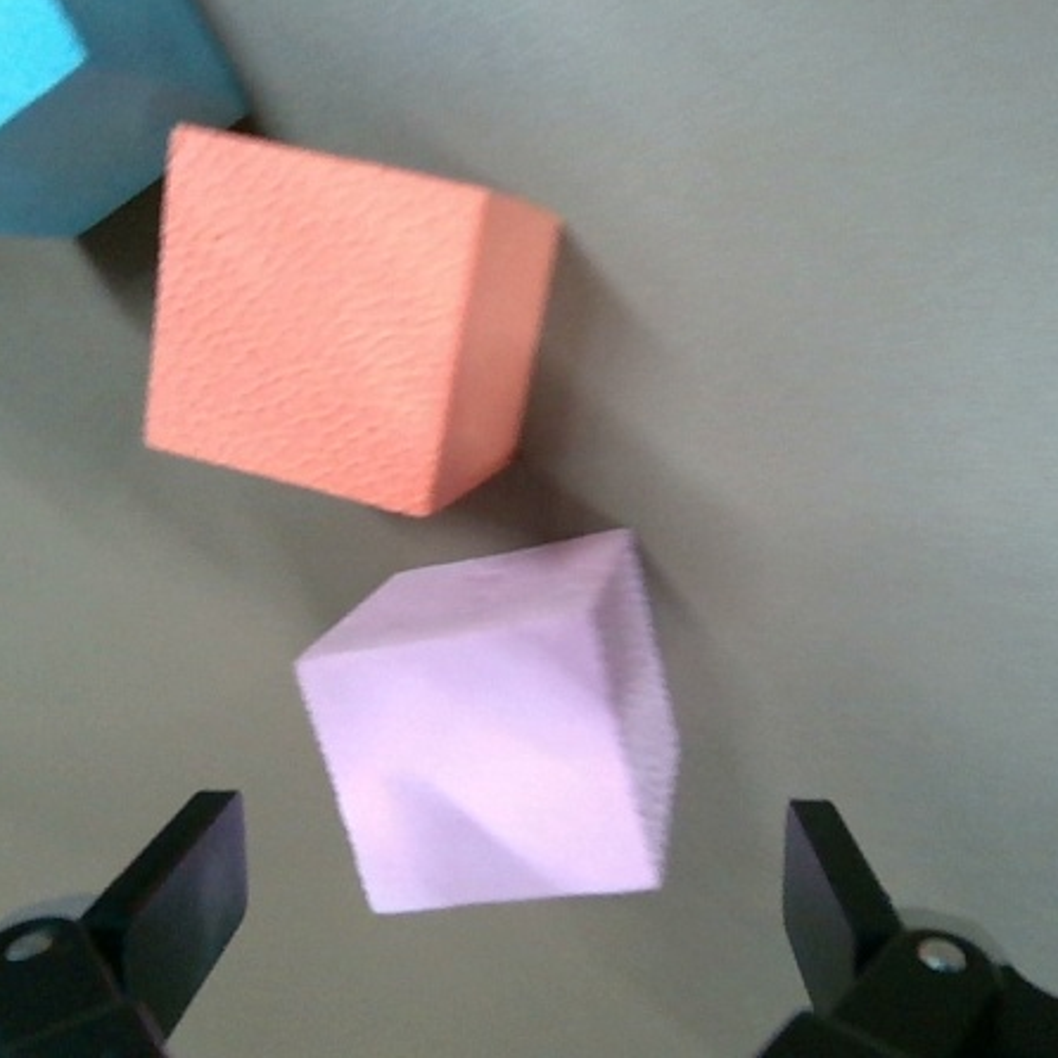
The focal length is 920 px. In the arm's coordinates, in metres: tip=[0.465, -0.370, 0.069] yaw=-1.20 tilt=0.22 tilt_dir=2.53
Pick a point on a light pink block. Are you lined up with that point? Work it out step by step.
Light pink block: at (499, 750)
Going straight down, the gripper lands at: (534, 803)
Offset right in the image ≈ -0.007 m
Offset up in the image ≈ 0.010 m
Image right, in the arm's axes = (cos(yaw), sin(yaw)) = (cos(-1.20), sin(-1.20)) = (0.362, -0.932)
Image up, in the arm's axes = (-sin(yaw), cos(yaw)) = (0.932, 0.362)
Move = offset right × image right + offset up × image up = -0.007 × (0.362, -0.932) + 0.010 × (0.932, 0.362) = (0.007, 0.010) m
New position = tip + move = (0.465, -0.370) + (0.007, 0.010) = (0.472, -0.360) m
Distance to move = √(0.007² + 0.010²) = 0.012 m
Lined up (within 0.02 m)? 0.012 < 0.02, so yes
